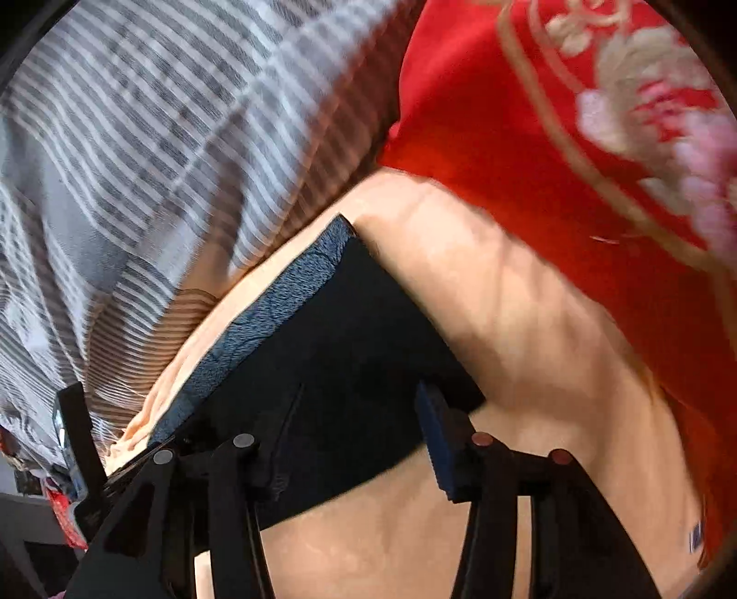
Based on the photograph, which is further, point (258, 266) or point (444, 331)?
point (258, 266)

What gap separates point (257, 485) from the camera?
0.061 meters

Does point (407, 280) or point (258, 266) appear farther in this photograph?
point (258, 266)

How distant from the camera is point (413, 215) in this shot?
17.2cm

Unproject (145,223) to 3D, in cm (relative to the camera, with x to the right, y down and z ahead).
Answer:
(-16.4, -6.9, 16.2)

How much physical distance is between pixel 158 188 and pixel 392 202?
17.1 cm

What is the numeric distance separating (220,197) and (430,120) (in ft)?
0.504

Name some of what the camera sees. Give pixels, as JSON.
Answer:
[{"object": "pants", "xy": [369, 332]}, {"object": "red embroidered cloth", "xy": [553, 115]}, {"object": "band", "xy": [277, 304]}]

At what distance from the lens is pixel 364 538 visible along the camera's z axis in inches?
4.64

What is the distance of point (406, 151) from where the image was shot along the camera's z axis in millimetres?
172

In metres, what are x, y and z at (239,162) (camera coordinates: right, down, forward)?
(-0.085, -0.105, 0.165)

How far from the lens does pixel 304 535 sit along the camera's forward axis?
13.6cm

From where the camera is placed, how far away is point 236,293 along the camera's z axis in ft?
0.799

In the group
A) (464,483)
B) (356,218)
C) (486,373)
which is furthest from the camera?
(356,218)

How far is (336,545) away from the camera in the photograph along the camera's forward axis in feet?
0.406

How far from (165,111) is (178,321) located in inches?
7.58

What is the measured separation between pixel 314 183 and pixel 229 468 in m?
0.193

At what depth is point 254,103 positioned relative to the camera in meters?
0.136
